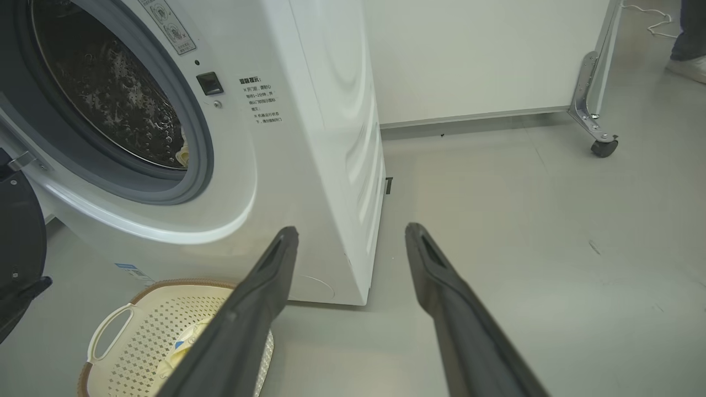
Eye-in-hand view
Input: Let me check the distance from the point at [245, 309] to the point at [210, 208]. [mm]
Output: Around 415 mm, point to point.
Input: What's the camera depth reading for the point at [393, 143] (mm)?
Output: It's roughly 998 mm from the lens.
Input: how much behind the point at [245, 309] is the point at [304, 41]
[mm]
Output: Approximately 203 mm.
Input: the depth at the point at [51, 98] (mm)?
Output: 400 mm or so.
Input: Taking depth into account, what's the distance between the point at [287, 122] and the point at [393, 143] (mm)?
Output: They're about 765 mm apart.
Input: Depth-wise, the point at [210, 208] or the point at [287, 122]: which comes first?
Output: The point at [287, 122] is closer.
